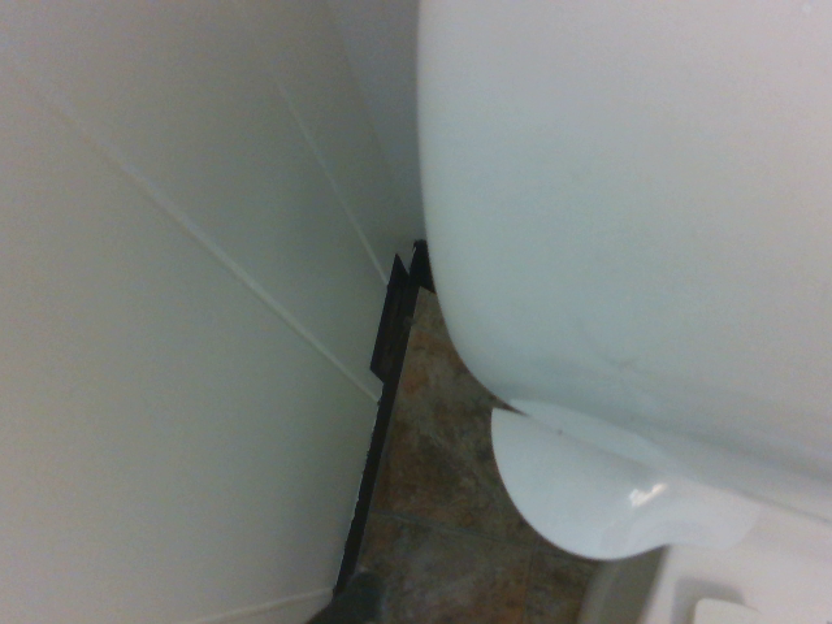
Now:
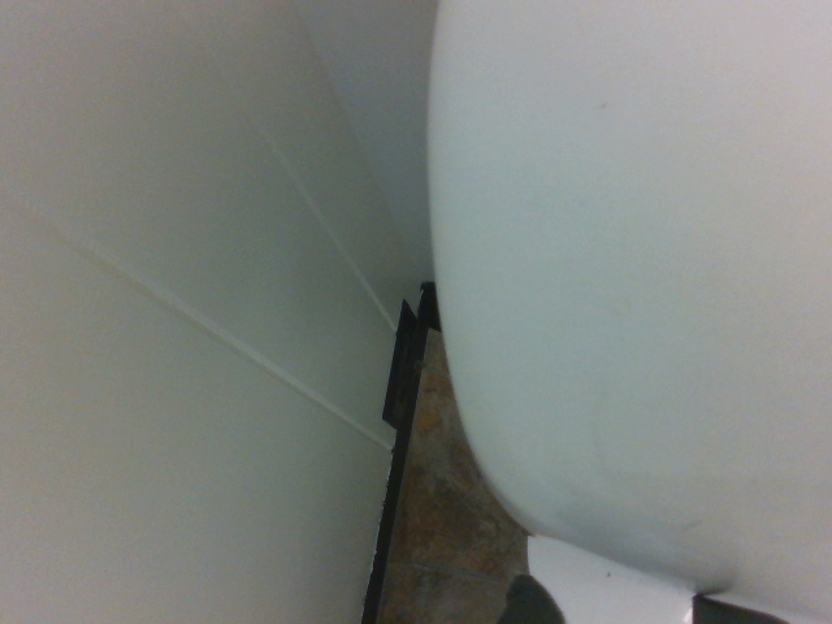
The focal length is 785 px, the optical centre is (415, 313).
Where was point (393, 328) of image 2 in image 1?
[384, 280]
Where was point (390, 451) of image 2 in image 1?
[376, 403]
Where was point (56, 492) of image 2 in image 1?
[55, 374]
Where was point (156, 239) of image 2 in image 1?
[159, 148]
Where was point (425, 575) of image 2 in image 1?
[405, 526]
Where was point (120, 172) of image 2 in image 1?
[127, 75]
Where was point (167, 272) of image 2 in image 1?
[167, 182]
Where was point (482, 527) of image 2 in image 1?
[463, 483]
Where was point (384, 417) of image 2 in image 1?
[371, 368]
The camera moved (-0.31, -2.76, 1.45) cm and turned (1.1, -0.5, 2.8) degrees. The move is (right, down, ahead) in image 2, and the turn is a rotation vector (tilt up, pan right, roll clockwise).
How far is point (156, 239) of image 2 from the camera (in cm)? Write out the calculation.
In image 1: (159, 148)
Lens distortion: small
Corrected for the turn = (159, 148) rotated by (-1.1, 0.5, -2.8) degrees = (160, 177)
Parallax in y = 177 - 239 = -62 px
Pixels from centre = 177 - 313 = -136 px
Depth = (focal length × move down - pixels from centre × move ahead) / parallax = (785 × (-2.76) - (-136) × 1.45) / (-62) = (-2166.6 - (-197.2)) / (-62) = -1969.4 / (-62) = 31.8 cm
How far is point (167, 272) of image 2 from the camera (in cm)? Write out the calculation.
In image 1: (167, 182)
Lens distortion: small
Corrected for the turn = (167, 182) rotated by (-1.1, 0.5, -2.8) degrees = (170, 210)
Parallax in y = 210 - 272 = -62 px
Pixels from centre = 210 - 313 = -103 px
Depth = (focal length × move down - pixels from centre × move ahead) / parallax = (785 × (-2.76) - (-103) × 1.45) / (-62) = (-2166.6 - (-149.35)) / (-62) = -2017.25 / (-62) = 32.5 cm
